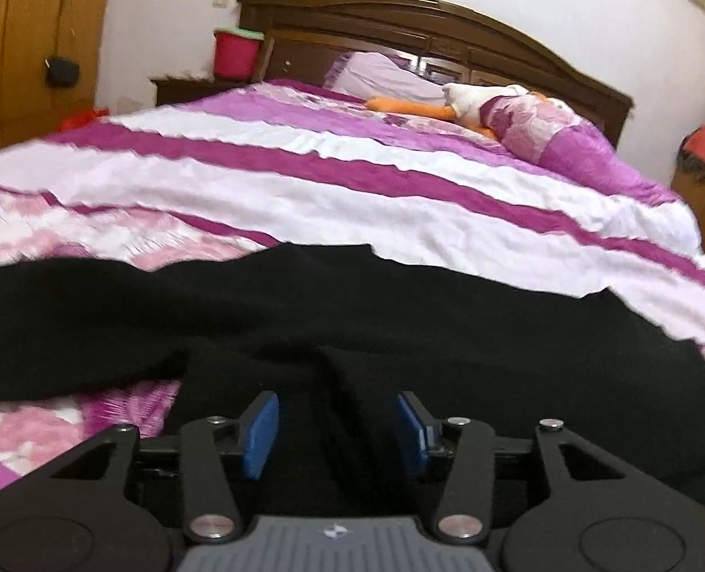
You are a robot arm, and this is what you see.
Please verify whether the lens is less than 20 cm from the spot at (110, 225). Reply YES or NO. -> NO
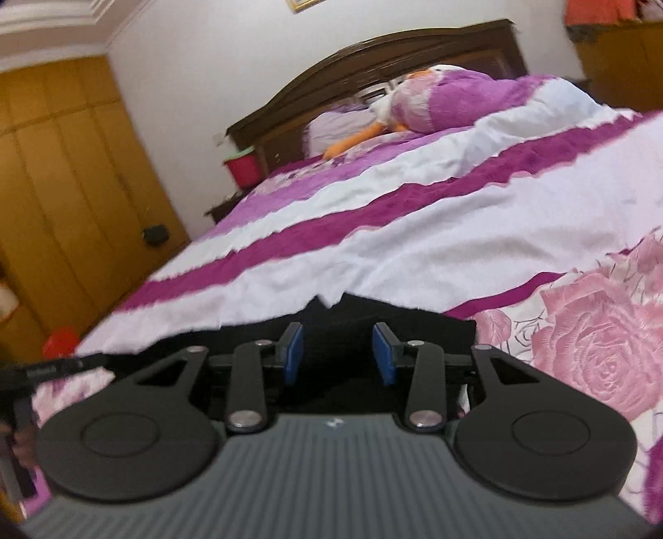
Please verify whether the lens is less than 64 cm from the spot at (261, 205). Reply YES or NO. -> NO
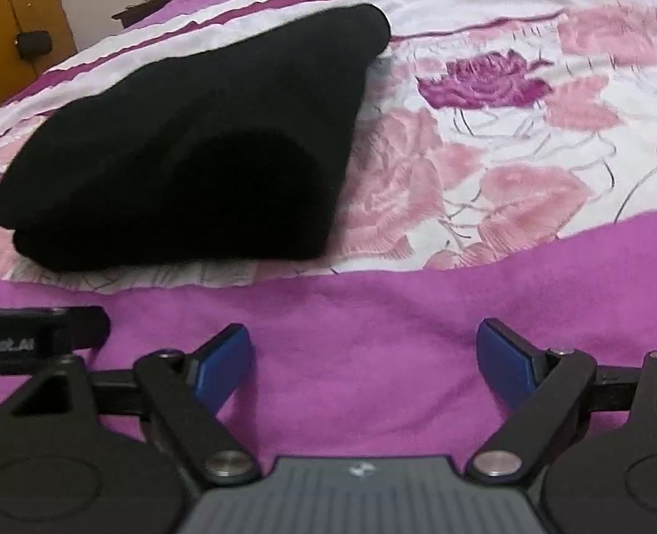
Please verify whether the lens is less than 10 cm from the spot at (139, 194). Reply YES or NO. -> NO
